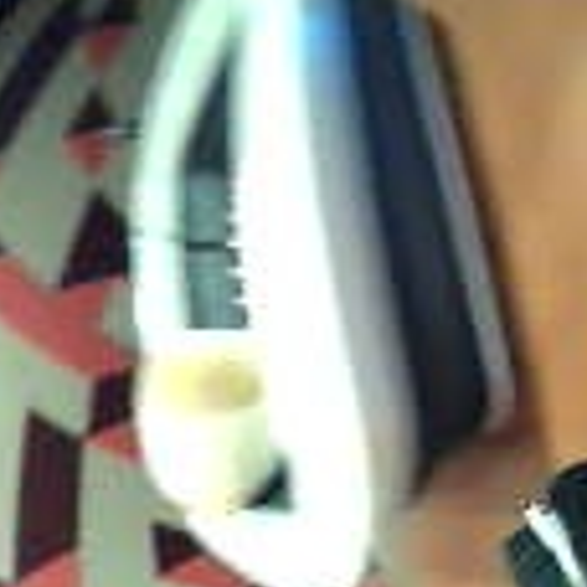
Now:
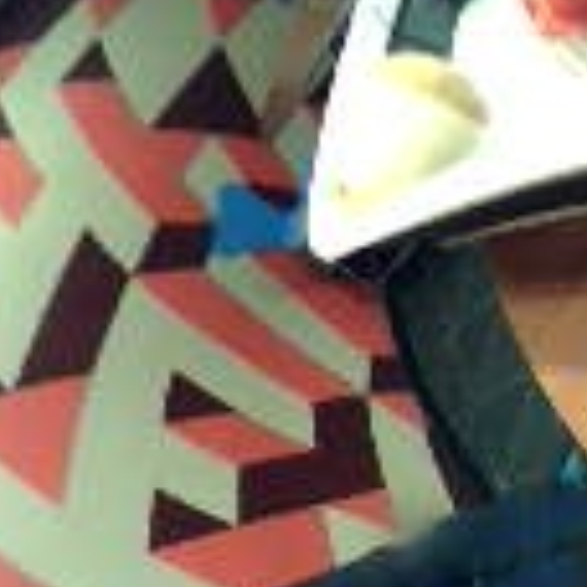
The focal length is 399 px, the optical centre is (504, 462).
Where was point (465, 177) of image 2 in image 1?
[249, 549]
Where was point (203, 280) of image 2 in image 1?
hidden
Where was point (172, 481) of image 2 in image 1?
out of view
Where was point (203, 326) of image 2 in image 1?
hidden
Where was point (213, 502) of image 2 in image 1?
out of view
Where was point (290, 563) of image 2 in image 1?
out of view
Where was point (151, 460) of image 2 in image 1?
out of view
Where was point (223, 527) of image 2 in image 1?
out of view
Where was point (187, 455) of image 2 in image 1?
out of view
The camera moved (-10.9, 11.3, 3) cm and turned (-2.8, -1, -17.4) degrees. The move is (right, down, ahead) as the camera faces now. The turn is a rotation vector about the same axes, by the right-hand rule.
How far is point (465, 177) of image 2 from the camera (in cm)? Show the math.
Match in image 1: (249, 549)
Lens distortion: too large to triangulate
Depth ~ 14.2 cm
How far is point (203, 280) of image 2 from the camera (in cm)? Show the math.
Match in image 1: hidden, so can't triangulate
Depth ~ 157.1 cm
